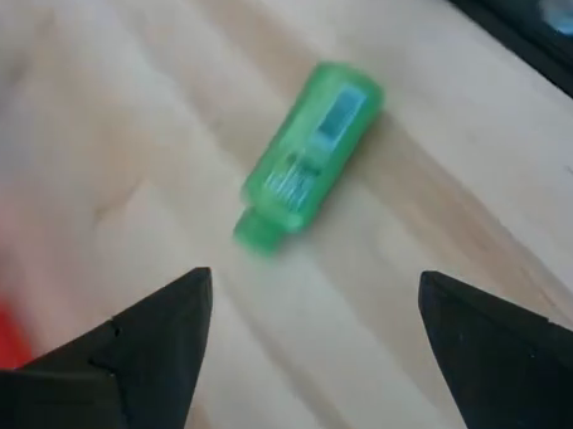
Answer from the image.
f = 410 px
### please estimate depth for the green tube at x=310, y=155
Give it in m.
Approx. 0.196 m

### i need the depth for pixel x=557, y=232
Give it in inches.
Approx. 7.3 in

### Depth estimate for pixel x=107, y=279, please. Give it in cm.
Approx. 23.9 cm

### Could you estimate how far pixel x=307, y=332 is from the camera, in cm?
Approx. 20.5 cm

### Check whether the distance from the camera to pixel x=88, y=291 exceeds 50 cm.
No

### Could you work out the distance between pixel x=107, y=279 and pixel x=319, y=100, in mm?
Approx. 159 mm

